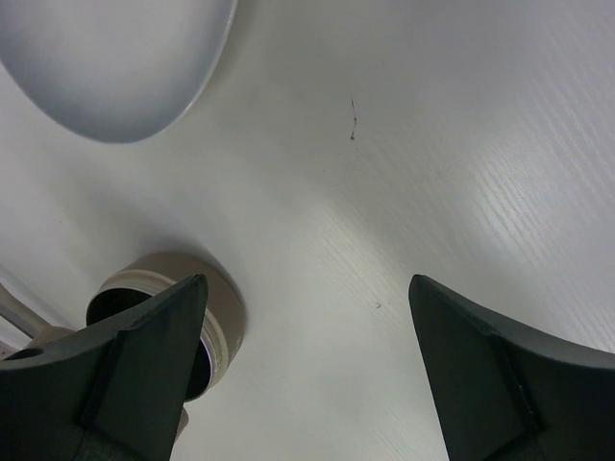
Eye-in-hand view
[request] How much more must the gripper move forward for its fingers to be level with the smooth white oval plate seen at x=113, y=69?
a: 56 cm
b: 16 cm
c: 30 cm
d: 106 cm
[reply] b
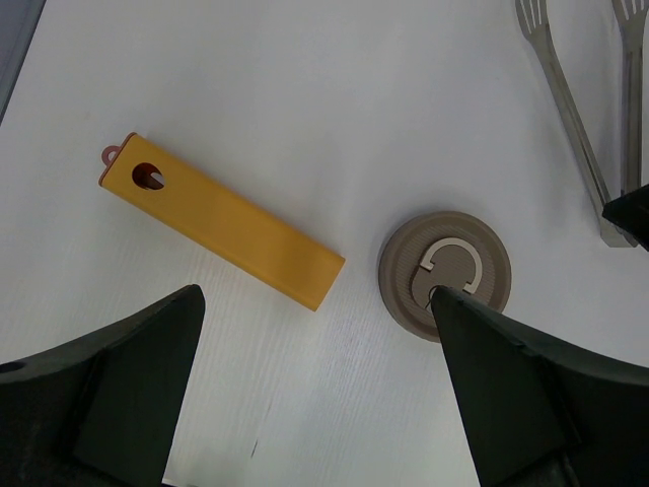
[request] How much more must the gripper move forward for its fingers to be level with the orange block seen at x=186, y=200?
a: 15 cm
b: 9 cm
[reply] a
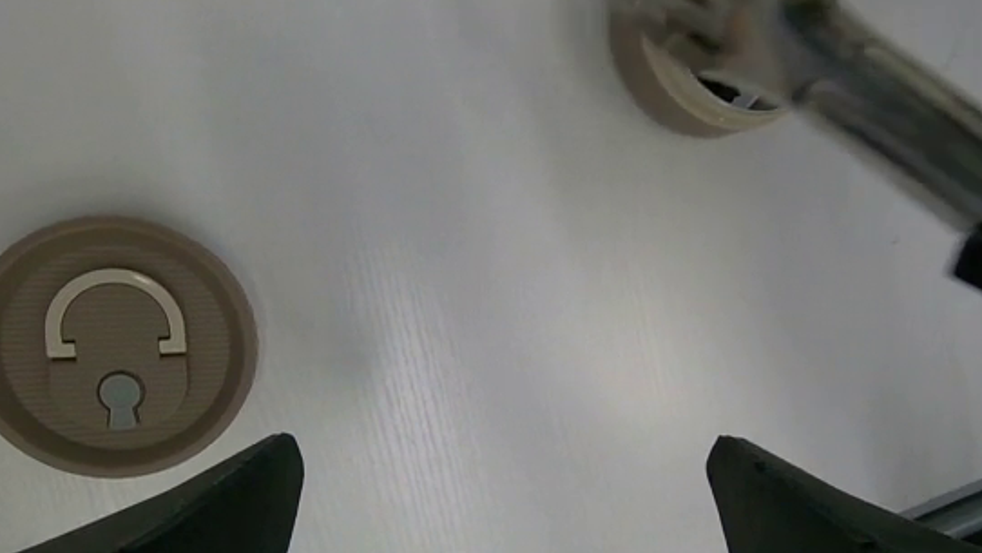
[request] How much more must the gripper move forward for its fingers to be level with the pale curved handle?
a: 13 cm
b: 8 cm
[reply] a
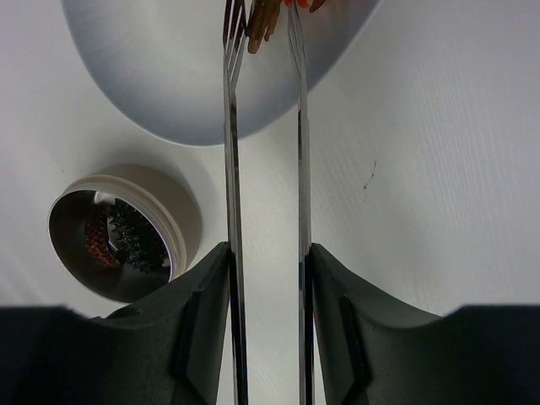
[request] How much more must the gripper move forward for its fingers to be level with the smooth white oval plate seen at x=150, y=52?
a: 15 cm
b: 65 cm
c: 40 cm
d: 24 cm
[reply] a
